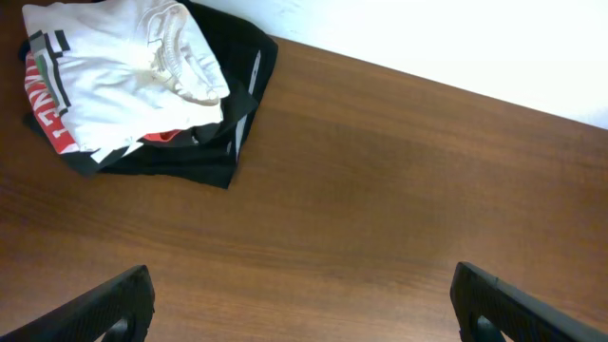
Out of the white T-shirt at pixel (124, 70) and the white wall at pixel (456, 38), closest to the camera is the white T-shirt.
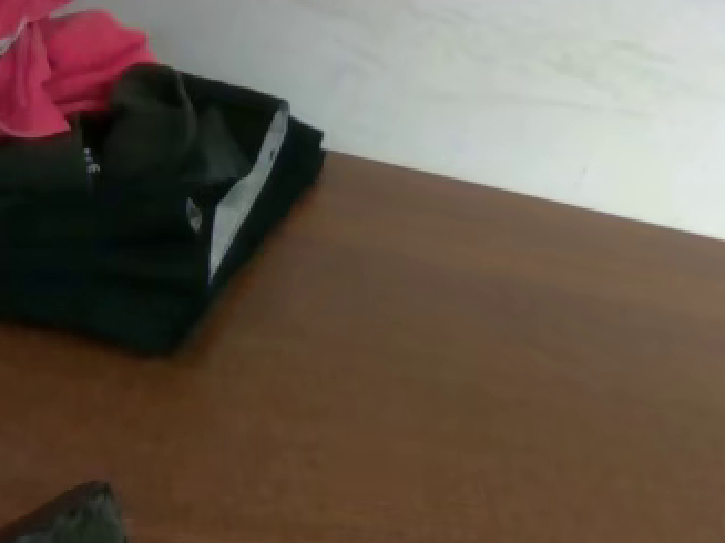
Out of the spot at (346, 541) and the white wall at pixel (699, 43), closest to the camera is the spot at (346, 541).
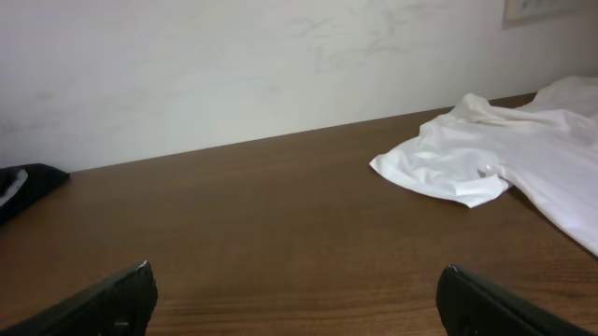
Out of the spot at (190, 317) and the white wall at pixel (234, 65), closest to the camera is the spot at (190, 317).
